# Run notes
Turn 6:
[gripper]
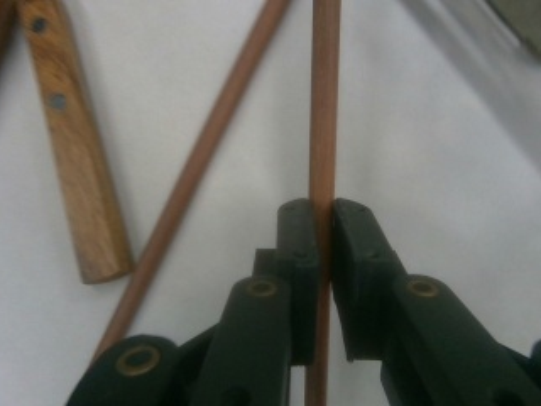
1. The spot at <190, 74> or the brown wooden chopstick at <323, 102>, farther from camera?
the spot at <190, 74>
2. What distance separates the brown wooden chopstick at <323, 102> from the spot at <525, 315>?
4.2 inches
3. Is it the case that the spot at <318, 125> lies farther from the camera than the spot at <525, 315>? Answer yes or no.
no
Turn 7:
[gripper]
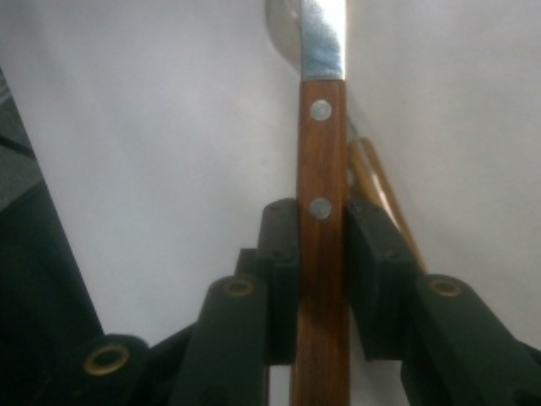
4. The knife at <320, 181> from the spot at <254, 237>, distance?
2.0 inches
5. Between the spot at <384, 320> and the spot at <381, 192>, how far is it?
2.0 inches
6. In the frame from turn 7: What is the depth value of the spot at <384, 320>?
2.8 inches
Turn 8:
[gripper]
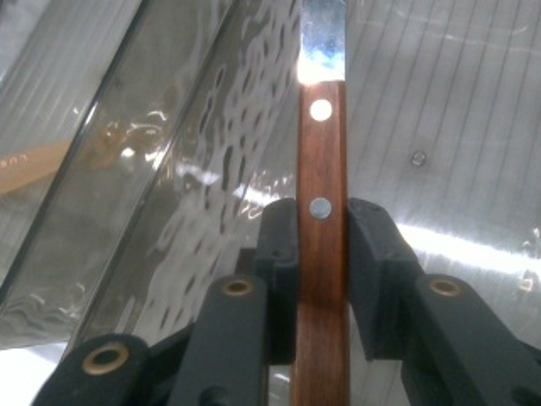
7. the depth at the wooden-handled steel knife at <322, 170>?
3.6 inches
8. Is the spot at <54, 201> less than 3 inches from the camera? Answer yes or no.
no
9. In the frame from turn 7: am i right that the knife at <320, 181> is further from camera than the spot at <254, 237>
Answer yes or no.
no
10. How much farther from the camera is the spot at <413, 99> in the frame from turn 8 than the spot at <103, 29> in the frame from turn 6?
1.7 inches
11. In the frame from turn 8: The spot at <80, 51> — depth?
9.3 inches
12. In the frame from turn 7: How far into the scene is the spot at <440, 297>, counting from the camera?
2.5 inches
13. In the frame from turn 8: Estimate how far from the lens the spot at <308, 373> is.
3.3 inches
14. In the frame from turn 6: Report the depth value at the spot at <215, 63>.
5.3 inches
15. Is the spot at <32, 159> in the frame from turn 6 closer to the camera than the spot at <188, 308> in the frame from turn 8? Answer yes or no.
yes
